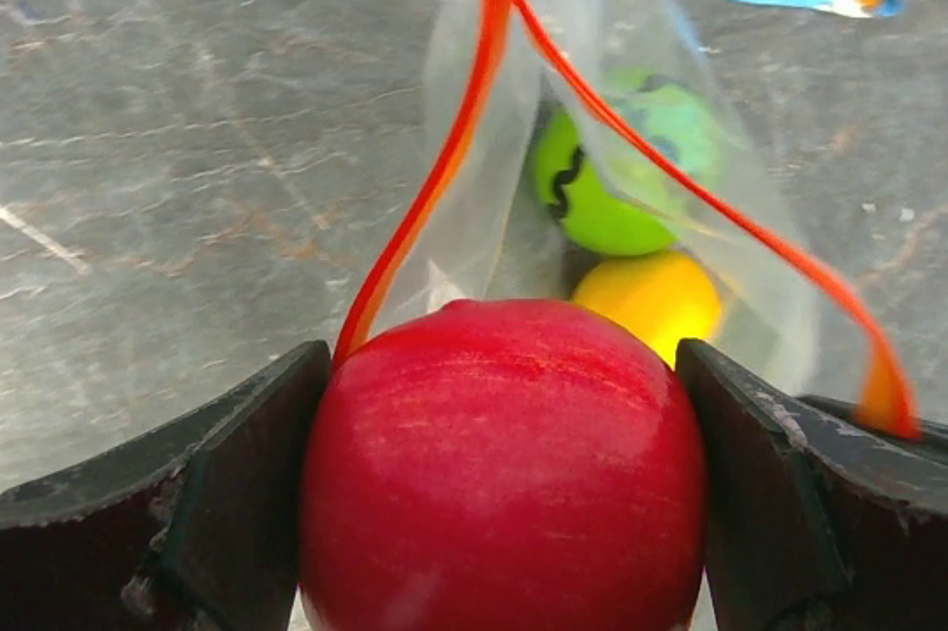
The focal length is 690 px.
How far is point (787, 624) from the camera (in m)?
0.09
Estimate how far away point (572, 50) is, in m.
0.34
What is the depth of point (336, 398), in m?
0.12
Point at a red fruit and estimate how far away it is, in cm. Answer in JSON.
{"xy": [503, 484], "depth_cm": 10.0}
